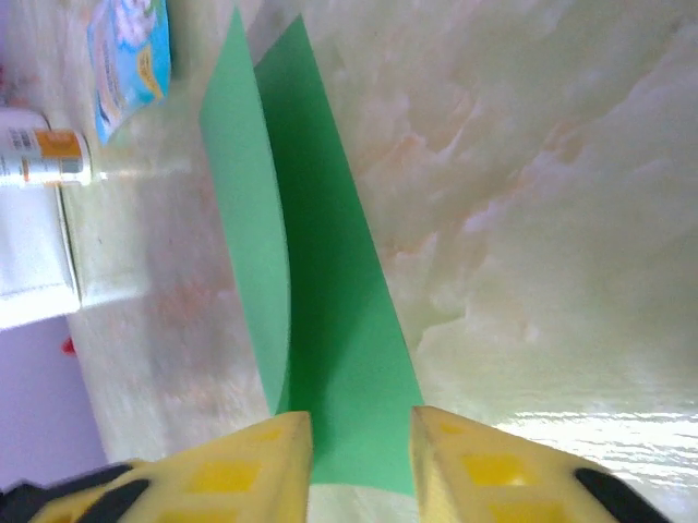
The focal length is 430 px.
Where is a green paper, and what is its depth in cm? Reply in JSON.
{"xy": [350, 373], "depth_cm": 18.5}
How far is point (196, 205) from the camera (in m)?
0.259
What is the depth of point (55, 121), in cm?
46.5
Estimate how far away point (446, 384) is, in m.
0.149
